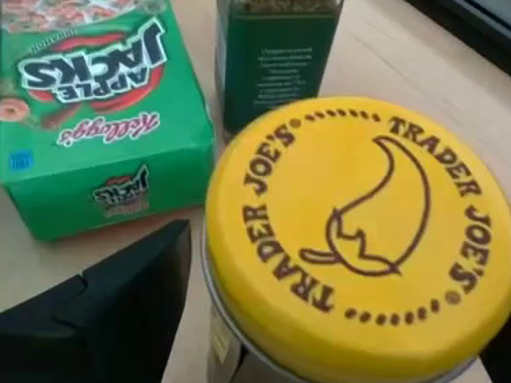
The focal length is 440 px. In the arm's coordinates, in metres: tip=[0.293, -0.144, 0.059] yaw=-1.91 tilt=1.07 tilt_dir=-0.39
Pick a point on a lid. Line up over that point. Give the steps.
Lid: at (366, 248)
Spot straight below the gripper: (313, 235)
Offset right in the picture: about -0.001 m
Offset up in the picture: about -0.026 m
Picture right, in the arm's axes = (cos(yaw), sin(yaw)) = (cos(-1.91), sin(-1.91)) = (-0.333, -0.943)
Picture up, in the arm's axes = (-sin(yaw), cos(yaw)) = (0.943, -0.333)
Move = offset right * picture right + offset up * picture up = -0.001 * (-0.333, -0.943) + (-0.026) * (0.943, -0.333) = (-0.024, 0.010) m
New position = tip + move = (0.293, -0.144) + (-0.024, 0.010) = (0.269, -0.134) m
Distance to move = sqrt((-0.024)^2 + 0.010^2) = 0.026 m
Lined up before the move (within 0.02 m)? 0.026 >= 0.02, so no
